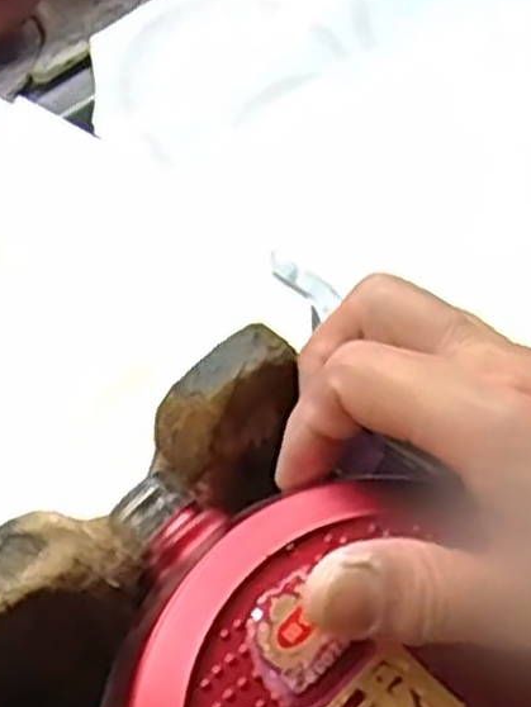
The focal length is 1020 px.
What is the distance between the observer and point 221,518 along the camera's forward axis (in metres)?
0.268

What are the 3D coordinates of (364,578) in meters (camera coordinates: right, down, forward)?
(0.022, 0.049, 0.221)

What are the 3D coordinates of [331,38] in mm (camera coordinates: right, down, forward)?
(39, -183, 596)

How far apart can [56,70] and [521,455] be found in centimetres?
42.0

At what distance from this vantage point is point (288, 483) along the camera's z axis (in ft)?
0.902

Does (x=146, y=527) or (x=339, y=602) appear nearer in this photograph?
(x=339, y=602)

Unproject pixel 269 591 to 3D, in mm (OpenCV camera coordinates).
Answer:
(1, 56, 241)

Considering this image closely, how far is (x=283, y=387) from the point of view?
0.934ft

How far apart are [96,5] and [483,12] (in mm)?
240

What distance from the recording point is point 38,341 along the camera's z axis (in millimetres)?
421

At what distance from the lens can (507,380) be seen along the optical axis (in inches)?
9.46

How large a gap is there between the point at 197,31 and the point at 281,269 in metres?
0.230

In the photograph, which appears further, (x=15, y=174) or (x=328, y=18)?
(x=328, y=18)

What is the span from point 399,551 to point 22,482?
18.8cm

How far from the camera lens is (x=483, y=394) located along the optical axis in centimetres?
23.7

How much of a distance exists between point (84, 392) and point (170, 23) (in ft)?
0.877

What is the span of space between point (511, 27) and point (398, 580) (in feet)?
1.623

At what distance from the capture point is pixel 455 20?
639 mm

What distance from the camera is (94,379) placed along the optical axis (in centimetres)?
40.1

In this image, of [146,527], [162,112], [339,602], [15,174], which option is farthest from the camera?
[162,112]

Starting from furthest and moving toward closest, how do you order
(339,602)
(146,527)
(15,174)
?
(15,174) > (146,527) > (339,602)

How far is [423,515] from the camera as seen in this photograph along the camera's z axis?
263mm
